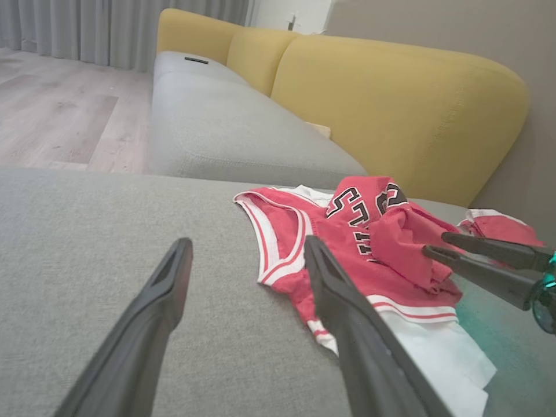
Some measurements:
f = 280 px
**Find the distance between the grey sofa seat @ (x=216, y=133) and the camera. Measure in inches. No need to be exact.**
About 27 inches from the camera.

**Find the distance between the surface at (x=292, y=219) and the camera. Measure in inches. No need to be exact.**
About 13 inches from the camera.

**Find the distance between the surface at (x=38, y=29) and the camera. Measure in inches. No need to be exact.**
About 102 inches from the camera.

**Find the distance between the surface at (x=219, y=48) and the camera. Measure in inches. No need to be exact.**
About 101 inches from the camera.

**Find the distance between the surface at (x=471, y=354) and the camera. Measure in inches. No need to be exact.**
About 9 inches from the camera.

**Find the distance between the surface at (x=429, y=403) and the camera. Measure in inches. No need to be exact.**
About 2 inches from the camera.

